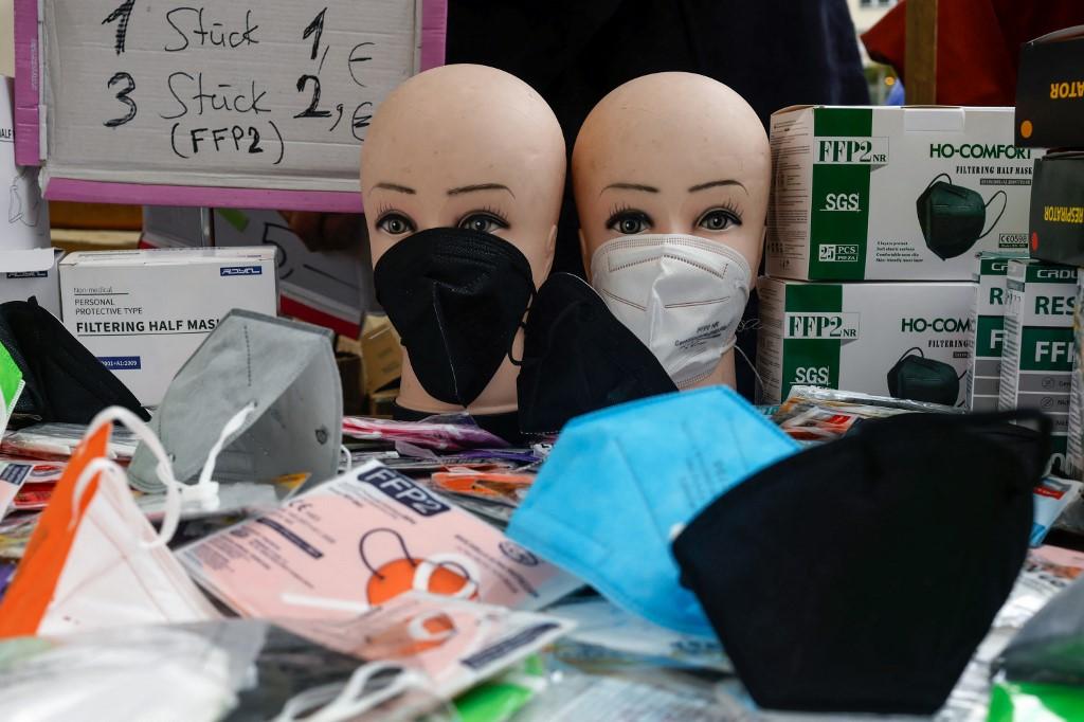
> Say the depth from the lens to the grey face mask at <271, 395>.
82.7 cm
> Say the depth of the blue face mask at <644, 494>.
74.8 cm
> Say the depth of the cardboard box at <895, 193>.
116.1 cm
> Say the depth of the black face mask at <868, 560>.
68.7 cm
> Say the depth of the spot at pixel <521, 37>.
134.4 cm
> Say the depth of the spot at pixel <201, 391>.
88.1 cm
